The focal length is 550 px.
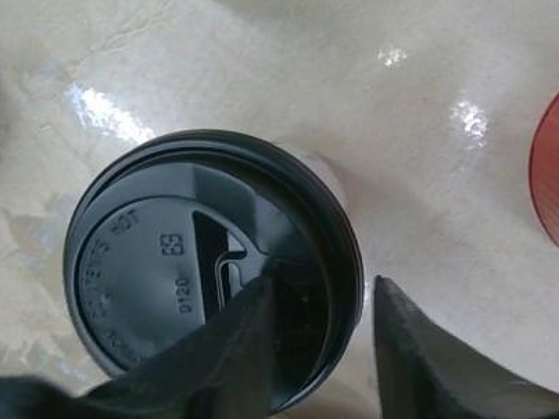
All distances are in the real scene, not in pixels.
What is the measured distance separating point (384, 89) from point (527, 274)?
10.9 centimetres

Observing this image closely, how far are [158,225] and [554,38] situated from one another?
184 mm

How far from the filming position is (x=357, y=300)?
0.153m

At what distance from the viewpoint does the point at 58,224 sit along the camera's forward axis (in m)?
0.300

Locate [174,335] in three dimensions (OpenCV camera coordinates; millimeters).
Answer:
(-29, 35, 155)

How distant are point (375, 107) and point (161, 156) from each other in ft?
0.413

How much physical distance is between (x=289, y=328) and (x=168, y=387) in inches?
2.92

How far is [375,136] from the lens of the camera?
0.821ft

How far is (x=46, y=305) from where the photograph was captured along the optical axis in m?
0.313

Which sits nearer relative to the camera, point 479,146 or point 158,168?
point 158,168

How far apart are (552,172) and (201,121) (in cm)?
15.9

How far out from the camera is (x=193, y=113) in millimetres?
268

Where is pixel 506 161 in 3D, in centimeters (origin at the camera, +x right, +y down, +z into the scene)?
(10.3, -2.2, 23.9)

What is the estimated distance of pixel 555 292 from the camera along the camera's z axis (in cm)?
24.6

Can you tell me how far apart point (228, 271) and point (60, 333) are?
207 millimetres

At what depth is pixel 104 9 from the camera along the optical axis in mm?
267

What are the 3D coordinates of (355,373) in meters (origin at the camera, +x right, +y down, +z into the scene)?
(0.040, 0.085, 0.279)

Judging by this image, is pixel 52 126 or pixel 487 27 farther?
pixel 52 126

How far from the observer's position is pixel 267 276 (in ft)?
0.464

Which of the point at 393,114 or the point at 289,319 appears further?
the point at 393,114

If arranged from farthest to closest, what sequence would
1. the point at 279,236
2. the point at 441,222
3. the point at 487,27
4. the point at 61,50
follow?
the point at 61,50 > the point at 441,222 > the point at 487,27 > the point at 279,236

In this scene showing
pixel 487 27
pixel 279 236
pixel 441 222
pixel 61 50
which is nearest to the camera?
pixel 279 236

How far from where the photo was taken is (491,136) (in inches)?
9.36
